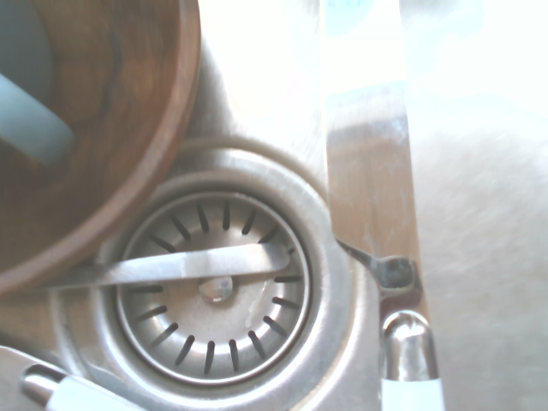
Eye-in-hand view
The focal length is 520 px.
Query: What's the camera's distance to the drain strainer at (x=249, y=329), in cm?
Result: ~21.9 centimetres.
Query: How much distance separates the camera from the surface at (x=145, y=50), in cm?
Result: ~19.6 centimetres.
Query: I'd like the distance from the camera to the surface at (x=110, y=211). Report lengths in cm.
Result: ~15.4 centimetres.
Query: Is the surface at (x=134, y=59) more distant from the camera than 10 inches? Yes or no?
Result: No.
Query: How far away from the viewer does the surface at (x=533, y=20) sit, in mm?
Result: ~213 millimetres.
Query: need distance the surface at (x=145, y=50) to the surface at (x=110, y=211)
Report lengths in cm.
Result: ~7.4 centimetres.
